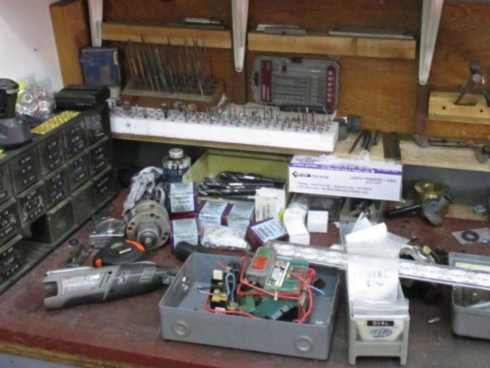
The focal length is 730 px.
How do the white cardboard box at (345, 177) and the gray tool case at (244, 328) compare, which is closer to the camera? That would be the gray tool case.
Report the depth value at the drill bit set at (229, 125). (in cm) 162.9 centimetres, roughly.
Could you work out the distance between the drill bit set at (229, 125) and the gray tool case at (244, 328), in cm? Roughly 50.9 centimetres.
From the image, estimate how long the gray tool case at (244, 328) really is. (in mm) Around 303 millimetres, longest side.
